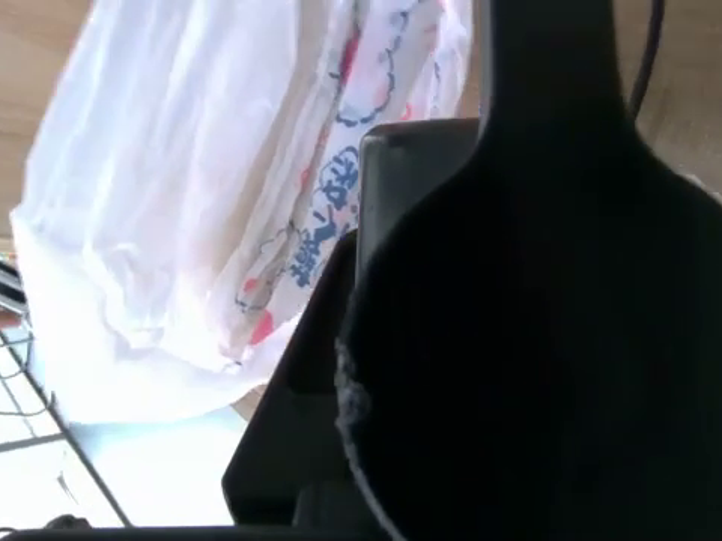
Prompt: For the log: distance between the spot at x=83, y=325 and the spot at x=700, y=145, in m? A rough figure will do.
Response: 0.34 m

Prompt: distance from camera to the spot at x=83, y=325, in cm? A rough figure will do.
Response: 31 cm

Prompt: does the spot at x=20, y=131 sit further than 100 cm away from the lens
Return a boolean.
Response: false

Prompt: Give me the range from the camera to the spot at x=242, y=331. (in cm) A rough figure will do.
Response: 37 cm

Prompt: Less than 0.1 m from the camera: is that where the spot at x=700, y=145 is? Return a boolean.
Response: false

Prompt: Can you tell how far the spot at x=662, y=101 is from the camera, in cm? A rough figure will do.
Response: 19 cm

